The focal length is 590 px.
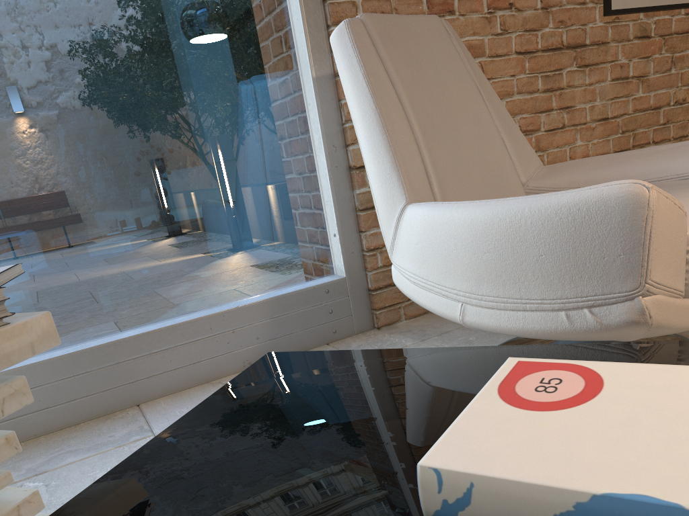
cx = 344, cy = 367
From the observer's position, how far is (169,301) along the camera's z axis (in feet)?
6.37

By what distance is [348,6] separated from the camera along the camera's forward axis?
189 cm

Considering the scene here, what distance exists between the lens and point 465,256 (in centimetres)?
122

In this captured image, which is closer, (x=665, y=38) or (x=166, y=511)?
(x=166, y=511)

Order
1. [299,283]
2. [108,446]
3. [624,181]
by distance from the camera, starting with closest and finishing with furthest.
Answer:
[624,181], [108,446], [299,283]

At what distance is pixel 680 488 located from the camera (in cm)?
41

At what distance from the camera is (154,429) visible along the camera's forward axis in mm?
1698

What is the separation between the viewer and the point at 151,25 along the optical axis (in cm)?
173

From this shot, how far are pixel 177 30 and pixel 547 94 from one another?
1435 millimetres

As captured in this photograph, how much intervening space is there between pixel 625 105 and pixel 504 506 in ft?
8.75

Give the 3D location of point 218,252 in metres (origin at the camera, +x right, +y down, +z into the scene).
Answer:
(-0.43, -0.39, 1.98)

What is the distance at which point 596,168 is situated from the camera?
5.67 feet

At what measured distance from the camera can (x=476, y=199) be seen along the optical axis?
1.68 meters

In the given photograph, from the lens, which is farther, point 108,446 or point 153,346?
point 153,346

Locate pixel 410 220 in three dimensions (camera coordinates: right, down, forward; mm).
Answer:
(160, -359, 1429)

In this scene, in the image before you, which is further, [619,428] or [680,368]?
[680,368]

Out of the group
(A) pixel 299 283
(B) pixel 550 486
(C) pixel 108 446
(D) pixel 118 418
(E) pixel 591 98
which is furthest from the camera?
(E) pixel 591 98

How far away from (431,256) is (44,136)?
1.18 m

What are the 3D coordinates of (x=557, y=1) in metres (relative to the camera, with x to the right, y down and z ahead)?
(0.82, -1.41, 2.26)

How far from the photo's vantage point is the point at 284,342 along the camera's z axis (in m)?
2.10

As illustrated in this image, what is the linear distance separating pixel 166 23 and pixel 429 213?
1077 millimetres

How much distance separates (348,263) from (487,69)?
894mm

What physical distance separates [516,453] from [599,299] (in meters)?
0.63
